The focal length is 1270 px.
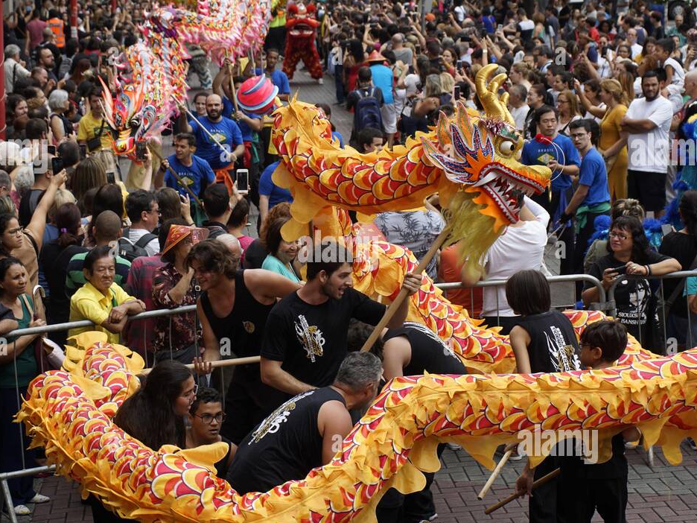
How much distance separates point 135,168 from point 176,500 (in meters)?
7.06

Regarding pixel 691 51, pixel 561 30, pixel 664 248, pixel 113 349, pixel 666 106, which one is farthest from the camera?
pixel 561 30

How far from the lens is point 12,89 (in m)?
19.7

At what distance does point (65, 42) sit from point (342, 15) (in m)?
10.6

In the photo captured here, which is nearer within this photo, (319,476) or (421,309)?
(319,476)

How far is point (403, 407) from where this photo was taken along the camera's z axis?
600 cm

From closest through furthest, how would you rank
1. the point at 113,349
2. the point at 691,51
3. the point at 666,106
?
the point at 113,349, the point at 666,106, the point at 691,51

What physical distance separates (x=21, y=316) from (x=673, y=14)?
81.7 feet

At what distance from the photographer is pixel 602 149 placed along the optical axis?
13869mm

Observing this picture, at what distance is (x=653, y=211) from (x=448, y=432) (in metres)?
8.32

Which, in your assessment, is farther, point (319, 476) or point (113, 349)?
point (113, 349)

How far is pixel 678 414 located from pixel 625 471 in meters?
0.39

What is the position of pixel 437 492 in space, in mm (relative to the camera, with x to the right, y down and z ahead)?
(570, 1481, 8119)

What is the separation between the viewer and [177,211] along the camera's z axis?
9787mm

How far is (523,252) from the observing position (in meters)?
8.89

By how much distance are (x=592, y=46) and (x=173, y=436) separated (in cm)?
1845

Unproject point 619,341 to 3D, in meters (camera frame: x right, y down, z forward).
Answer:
(1.43, 0.42, 6.68)

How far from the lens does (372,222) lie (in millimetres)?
9298

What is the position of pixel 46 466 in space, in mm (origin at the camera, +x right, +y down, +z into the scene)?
(-1874, 1268, 7849)

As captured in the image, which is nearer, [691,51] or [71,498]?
[71,498]

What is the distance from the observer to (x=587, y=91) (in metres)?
14.8

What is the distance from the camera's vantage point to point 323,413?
19.9 ft

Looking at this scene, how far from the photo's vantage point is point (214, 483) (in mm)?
5821
